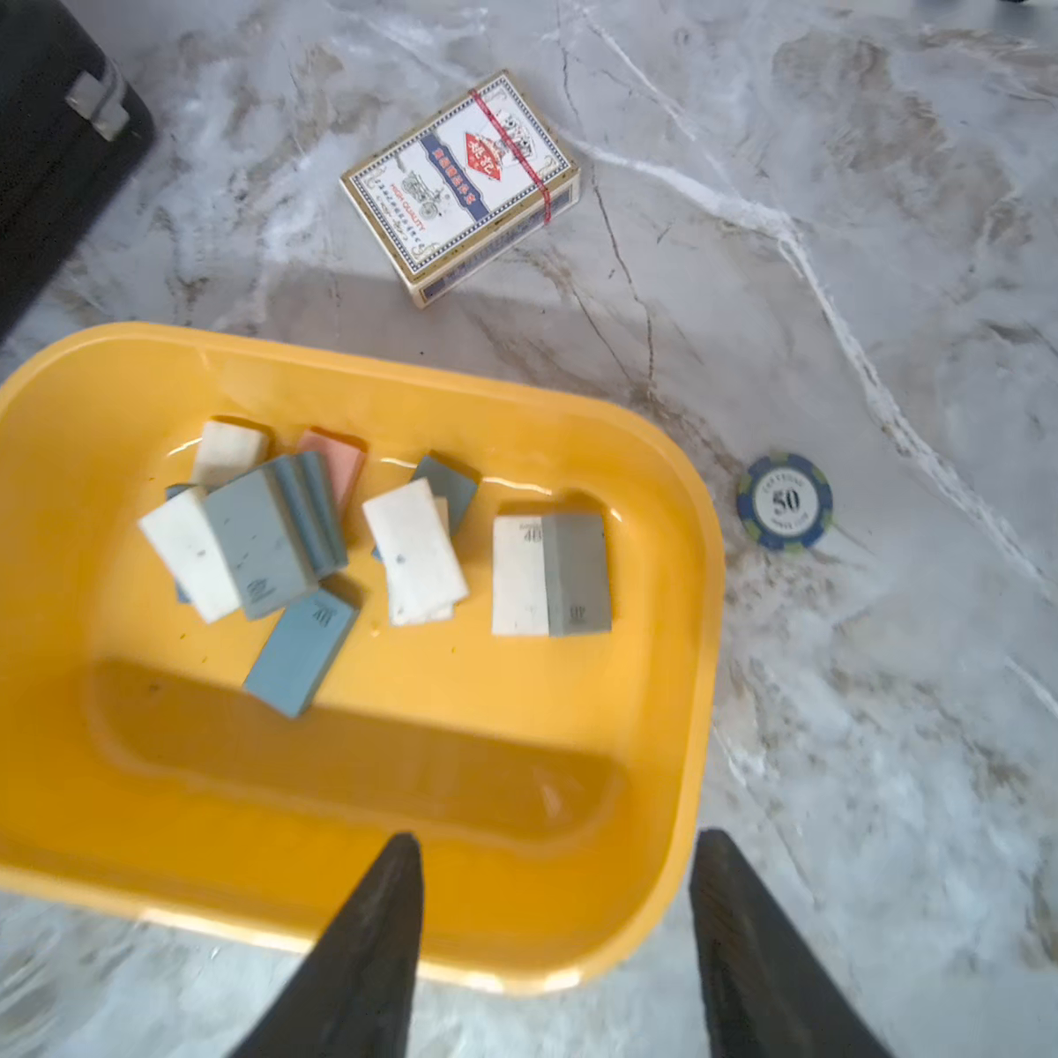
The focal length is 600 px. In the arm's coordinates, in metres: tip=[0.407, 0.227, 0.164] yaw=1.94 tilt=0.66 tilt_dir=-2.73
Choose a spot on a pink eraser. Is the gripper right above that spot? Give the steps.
Pink eraser: pixel (346, 457)
Where the gripper would land: (575, 742)
Error right in the image ≈ -0.092 m
Error up in the image ≈ 0.102 m
Image right, in the arm's axes = (cos(yaw), sin(yaw)) = (cos(1.94), sin(1.94)) = (-0.361, 0.933)
Image up, in the arm's axes = (-sin(yaw), cos(yaw)) = (-0.933, -0.361)
Move = error right × image right + error up × image up = -0.092 × (-0.361, 0.933) + 0.102 × (-0.933, -0.361) = (-0.062, -0.123) m
Goal = tip + move = (0.407, 0.227) + (-0.062, -0.123) = (0.345, 0.104) m
Distance to move = √((-0.062)² + (-0.123)²) = 0.138 m
Lined up (within 0.02 m)? 0.138 ≥ 0.02, so no
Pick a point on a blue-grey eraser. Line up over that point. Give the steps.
Blue-grey eraser: pixel (310, 633)
Where the gripper would land: (575, 742)
Error right in the image ≈ -0.102 m
Error up in the image ≈ 0.037 m
Image right, in the arm's axes = (cos(yaw), sin(yaw)) = (cos(1.94), sin(1.94)) = (-0.361, 0.933)
Image up, in the arm's axes = (-sin(yaw), cos(yaw)) = (-0.933, -0.361)
Move = error right × image right + error up × image up = -0.102 × (-0.361, 0.933) + 0.037 × (-0.933, -0.361) = (0.002, -0.109) m
Goal = tip + move = (0.407, 0.227) + (0.002, -0.109) = (0.409, 0.118) m
Distance to move = √(0.002² + (-0.109)²) = 0.109 m
Lined up already (within 0.02 m)? 0.109 ≥ 0.02, so no
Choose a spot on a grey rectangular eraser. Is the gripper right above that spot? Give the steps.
Grey rectangular eraser: pixel (246, 509)
Where the gripper would land: (575, 742)
Error right in the image ≈ -0.114 m
Error up in the image ≈ 0.076 m
Image right, in the arm's axes = (cos(yaw), sin(yaw)) = (cos(1.94), sin(1.94)) = (-0.361, 0.933)
Image up, in the arm's axes = (-sin(yaw), cos(yaw)) = (-0.933, -0.361)
Move = error right × image right + error up × image up = -0.114 × (-0.361, 0.933) + 0.076 × (-0.933, -0.361) = (-0.030, -0.134) m
Goal = tip + move = (0.407, 0.227) + (-0.030, -0.134) = (0.377, 0.093) m
Distance to move = √((-0.030)² + (-0.134)²) = 0.137 m
Lined up (within 0.02 m)? 0.137 ≥ 0.02, so no
